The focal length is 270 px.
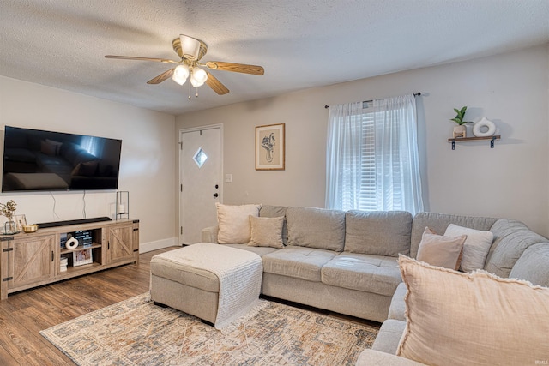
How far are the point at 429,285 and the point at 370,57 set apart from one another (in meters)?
2.34

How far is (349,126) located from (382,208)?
3.39 ft

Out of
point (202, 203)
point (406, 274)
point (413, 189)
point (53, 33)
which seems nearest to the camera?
point (406, 274)

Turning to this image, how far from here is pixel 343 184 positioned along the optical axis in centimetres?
323

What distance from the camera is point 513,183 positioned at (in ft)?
8.02

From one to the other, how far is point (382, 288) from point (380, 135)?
1675 millimetres

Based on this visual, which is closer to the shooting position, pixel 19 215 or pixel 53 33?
pixel 53 33

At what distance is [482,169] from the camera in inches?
101

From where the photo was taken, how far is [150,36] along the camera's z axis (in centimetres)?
218

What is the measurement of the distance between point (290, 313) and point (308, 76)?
2523 mm

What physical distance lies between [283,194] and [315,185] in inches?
19.6

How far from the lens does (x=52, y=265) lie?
303cm

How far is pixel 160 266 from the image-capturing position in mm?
2467

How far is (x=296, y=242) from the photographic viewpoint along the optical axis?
309 cm

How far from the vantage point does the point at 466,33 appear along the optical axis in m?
2.14

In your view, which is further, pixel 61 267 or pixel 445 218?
pixel 61 267

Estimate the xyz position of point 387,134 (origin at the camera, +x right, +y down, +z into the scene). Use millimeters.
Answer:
(1254, -544, 2955)

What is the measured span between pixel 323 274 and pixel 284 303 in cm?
60

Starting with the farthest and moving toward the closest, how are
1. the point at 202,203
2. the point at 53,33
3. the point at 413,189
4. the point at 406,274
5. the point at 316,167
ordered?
the point at 202,203 → the point at 316,167 → the point at 413,189 → the point at 53,33 → the point at 406,274

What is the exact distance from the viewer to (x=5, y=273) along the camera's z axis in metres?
2.68

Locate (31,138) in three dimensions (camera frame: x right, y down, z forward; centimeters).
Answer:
(-283, -52, 309)

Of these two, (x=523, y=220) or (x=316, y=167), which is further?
(x=316, y=167)

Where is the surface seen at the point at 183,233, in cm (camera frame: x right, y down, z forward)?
(-166, 92, 482)
